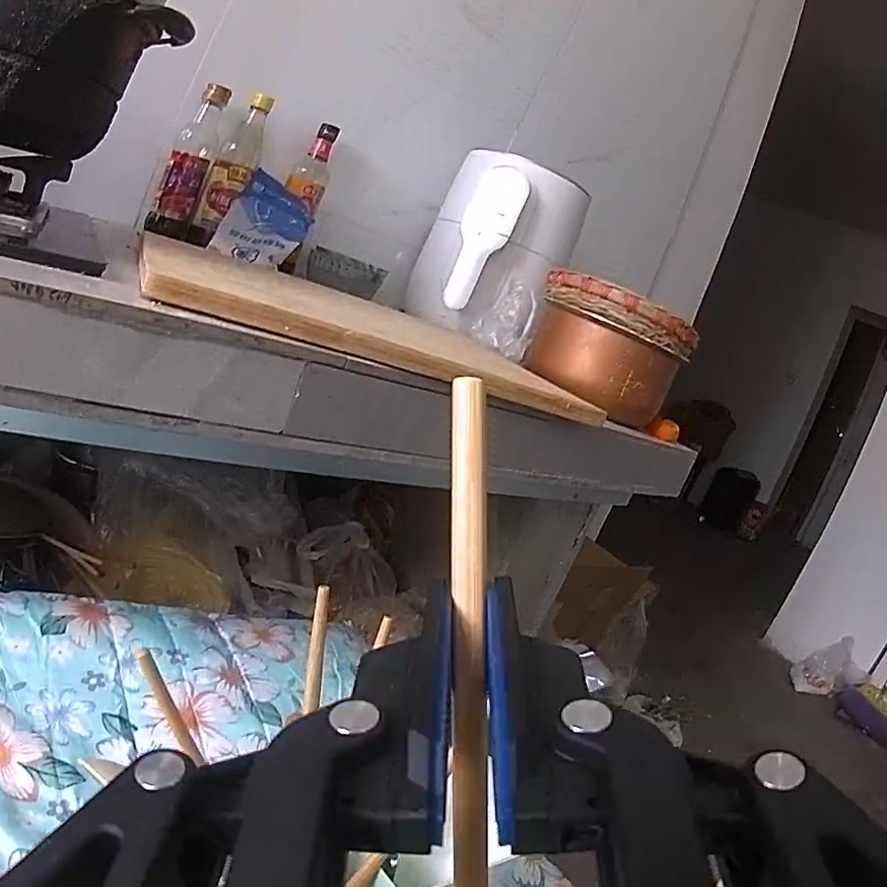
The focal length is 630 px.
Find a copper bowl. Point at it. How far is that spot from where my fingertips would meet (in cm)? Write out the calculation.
Where the fingertips would meet: pixel (468, 607), depth ≈ 13.1 cm
Copper bowl: pixel (609, 346), depth ≈ 72.8 cm
Ahead = object depth - fingertip depth = 72.8 - 13.1 = 59.7 cm
Right of the fingertips ≈ 16.7 cm
Down from the fingertips ≈ -15.2 cm
Total distance = sqrt(ahead^2 + right^2 + down^2) = sqrt(59.7^2 + 16.7^2 + (-15.2)^2) = 63.8 cm
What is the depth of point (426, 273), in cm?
95.5
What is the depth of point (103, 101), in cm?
43.3
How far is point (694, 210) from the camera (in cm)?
154.2
